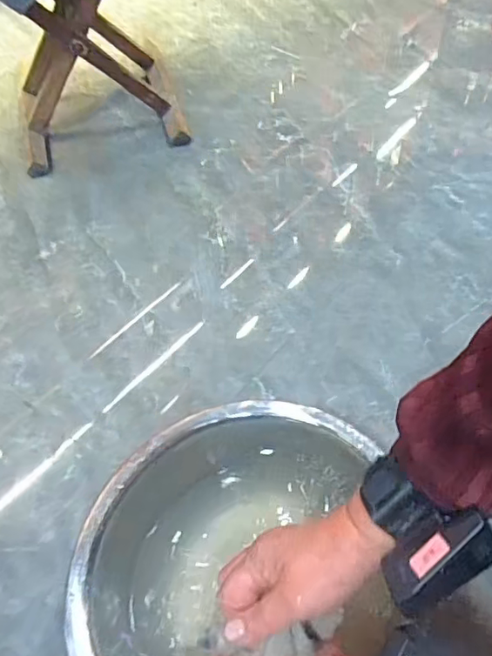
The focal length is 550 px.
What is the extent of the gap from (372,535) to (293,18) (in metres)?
1.113

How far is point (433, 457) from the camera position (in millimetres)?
332

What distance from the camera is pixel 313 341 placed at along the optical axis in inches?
27.85

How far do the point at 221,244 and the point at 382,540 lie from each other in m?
0.547

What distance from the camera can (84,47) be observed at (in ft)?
2.726

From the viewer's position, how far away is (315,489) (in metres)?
0.553

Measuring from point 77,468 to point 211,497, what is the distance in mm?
168

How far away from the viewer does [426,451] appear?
13.21 inches

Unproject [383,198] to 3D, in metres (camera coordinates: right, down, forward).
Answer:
(0.216, -0.202, 0.843)

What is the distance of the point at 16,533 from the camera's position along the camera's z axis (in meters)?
0.610

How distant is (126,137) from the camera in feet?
3.131

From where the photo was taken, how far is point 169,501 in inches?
22.19

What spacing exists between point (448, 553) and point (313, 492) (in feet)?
0.831

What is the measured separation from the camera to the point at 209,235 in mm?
823

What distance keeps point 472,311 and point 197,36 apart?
80.4cm

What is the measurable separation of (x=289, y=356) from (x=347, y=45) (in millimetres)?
733

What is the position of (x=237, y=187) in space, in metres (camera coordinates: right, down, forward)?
(-0.010, -0.220, 0.878)

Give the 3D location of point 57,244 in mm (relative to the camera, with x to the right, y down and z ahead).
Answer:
(-263, -118, 831)

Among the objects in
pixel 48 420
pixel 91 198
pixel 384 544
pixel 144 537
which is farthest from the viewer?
pixel 91 198

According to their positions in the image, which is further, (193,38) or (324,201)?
(193,38)

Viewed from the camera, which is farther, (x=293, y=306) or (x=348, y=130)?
(x=348, y=130)

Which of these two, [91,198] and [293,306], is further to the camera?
[91,198]

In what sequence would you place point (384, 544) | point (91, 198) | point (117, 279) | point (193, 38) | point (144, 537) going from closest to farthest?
1. point (384, 544)
2. point (144, 537)
3. point (117, 279)
4. point (91, 198)
5. point (193, 38)
